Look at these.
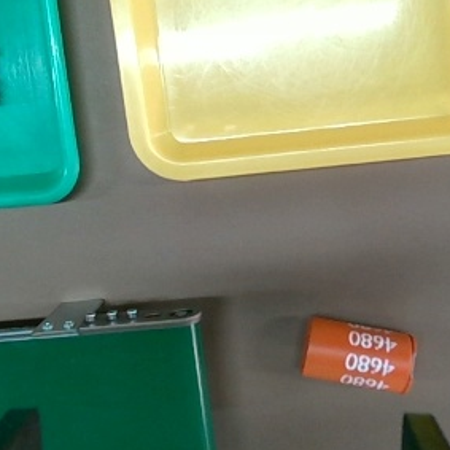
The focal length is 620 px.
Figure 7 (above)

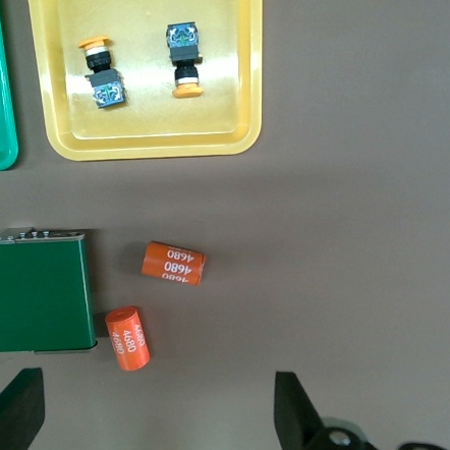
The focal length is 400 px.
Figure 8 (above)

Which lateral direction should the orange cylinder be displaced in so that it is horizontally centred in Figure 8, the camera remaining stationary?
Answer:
Right
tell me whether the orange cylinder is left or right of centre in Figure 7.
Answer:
Right
